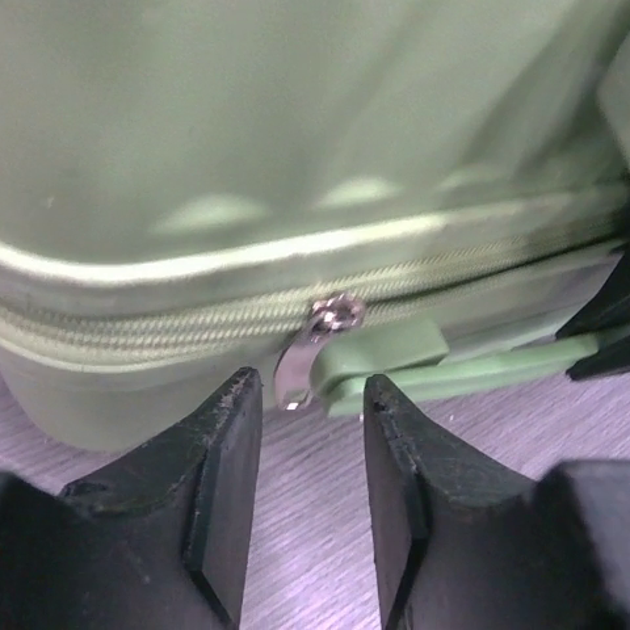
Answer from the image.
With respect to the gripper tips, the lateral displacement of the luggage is 19 mm left.
